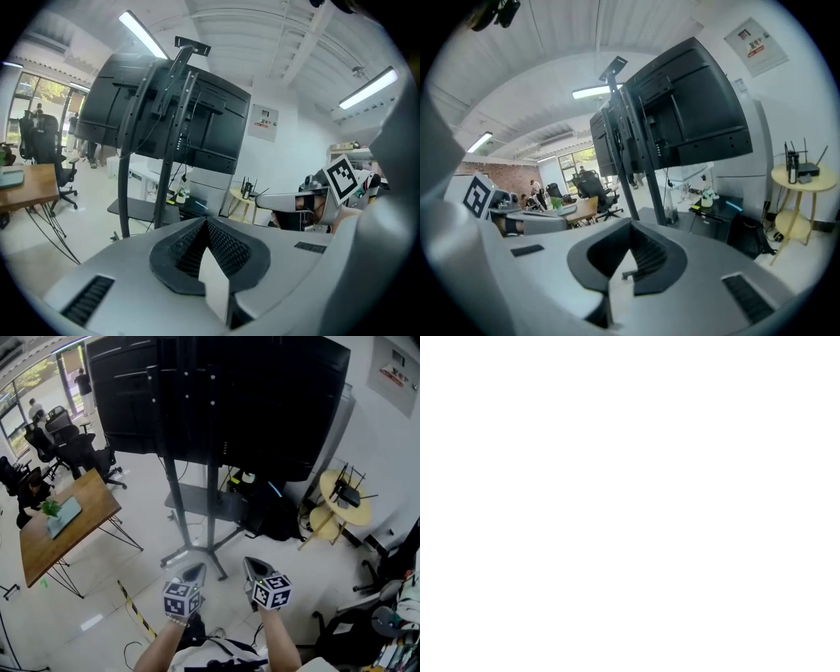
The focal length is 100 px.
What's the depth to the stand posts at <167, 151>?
about 0.43m

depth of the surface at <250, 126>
about 1.57m

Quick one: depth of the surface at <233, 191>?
about 1.28m

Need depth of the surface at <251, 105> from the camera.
about 1.55m

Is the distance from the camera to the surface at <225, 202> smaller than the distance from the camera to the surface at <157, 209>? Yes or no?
no

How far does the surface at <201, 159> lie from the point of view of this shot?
about 0.59m

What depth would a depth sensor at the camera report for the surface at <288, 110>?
about 1.40m

